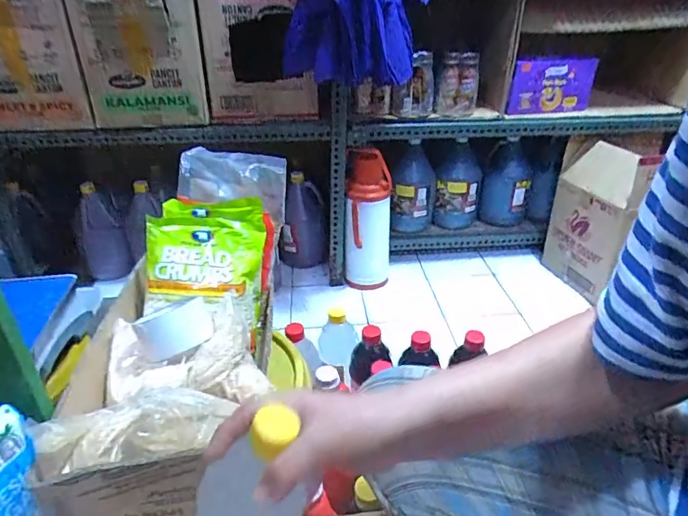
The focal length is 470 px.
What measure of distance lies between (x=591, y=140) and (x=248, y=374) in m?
1.159

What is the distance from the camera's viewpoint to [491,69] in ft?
3.816

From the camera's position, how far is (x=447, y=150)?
4.472 feet

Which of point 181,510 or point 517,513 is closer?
point 517,513

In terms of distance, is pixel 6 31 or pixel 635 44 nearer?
pixel 6 31

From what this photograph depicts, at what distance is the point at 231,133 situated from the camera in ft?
3.832

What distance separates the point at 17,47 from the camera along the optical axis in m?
1.006

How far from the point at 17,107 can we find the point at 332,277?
863 millimetres

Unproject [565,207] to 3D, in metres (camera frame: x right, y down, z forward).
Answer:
(0.615, -0.139, 1.315)

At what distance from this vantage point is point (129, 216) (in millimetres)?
1442

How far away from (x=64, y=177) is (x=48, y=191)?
0.066m

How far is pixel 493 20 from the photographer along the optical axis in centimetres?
106.9

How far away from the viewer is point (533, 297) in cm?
152.5

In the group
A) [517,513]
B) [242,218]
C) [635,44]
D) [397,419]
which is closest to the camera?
[397,419]

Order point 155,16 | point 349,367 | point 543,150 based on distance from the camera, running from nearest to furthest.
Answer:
point 349,367, point 155,16, point 543,150

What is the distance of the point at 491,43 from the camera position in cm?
112.0

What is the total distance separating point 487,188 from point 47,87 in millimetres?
1186

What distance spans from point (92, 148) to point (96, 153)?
3.3 centimetres

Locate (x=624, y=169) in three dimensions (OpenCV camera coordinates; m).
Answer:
(0.652, -0.206, 1.105)

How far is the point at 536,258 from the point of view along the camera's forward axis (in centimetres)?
151.8

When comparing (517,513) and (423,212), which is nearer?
(517,513)

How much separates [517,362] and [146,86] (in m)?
1.037

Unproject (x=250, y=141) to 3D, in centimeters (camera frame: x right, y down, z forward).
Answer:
(-23.5, -29.3, 119.7)
